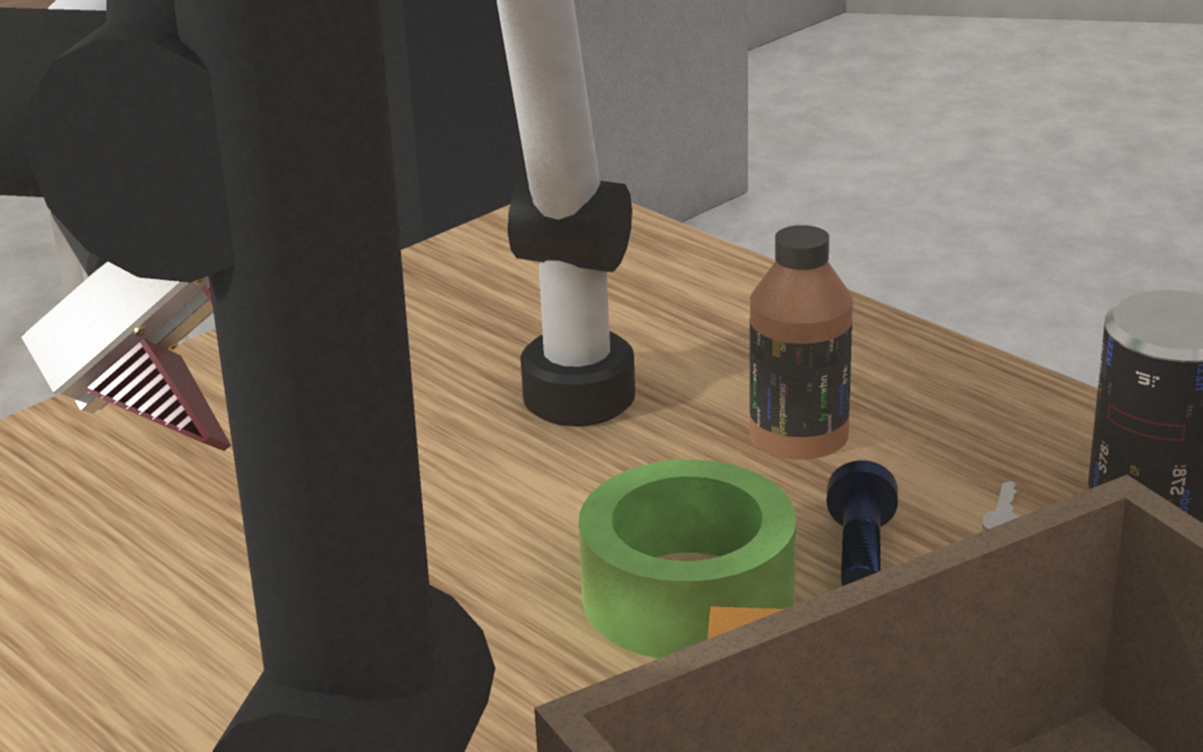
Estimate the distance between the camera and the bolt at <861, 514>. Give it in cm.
Around 101.3 centimeters
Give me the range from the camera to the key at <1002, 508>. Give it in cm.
Around 106.1 centimeters
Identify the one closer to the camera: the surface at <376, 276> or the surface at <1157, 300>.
The surface at <376, 276>
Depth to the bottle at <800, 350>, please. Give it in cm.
Around 108.0 centimeters
